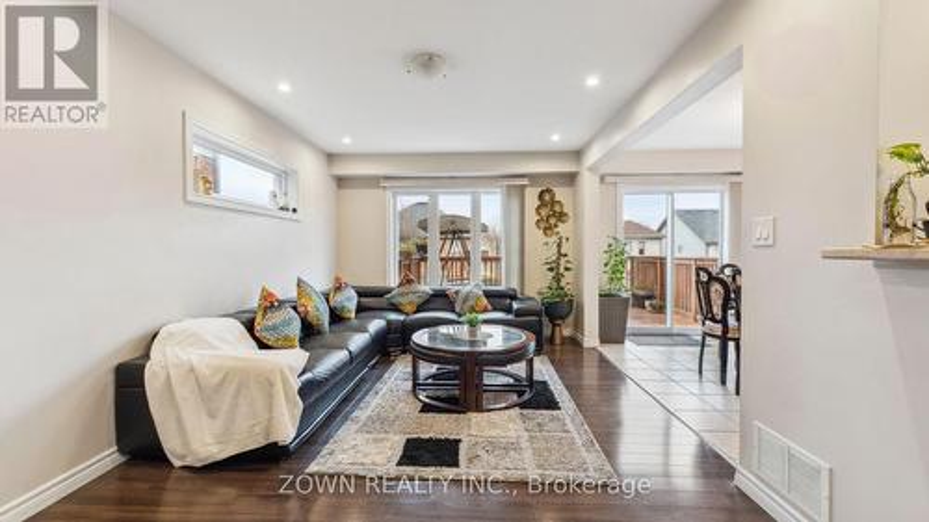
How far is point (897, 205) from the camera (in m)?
1.341
